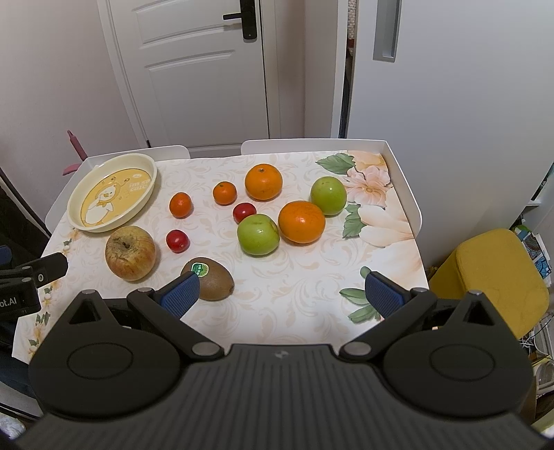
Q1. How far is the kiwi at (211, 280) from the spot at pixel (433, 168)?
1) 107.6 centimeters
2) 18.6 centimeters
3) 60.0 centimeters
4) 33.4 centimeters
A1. 3

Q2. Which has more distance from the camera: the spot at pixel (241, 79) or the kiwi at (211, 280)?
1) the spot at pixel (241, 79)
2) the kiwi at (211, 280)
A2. 1

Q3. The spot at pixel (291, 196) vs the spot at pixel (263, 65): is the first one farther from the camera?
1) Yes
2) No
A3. 2

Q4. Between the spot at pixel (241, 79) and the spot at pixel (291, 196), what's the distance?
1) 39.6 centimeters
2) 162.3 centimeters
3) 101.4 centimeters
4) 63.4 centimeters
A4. 3

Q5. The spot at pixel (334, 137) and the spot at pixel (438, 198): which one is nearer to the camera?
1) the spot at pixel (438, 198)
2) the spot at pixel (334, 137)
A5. 2

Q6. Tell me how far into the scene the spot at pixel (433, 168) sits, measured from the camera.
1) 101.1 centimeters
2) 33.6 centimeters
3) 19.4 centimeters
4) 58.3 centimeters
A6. 4

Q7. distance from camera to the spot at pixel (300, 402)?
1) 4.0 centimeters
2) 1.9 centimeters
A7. 1

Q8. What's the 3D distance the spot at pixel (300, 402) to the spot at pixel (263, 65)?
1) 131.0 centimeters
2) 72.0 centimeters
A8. 1

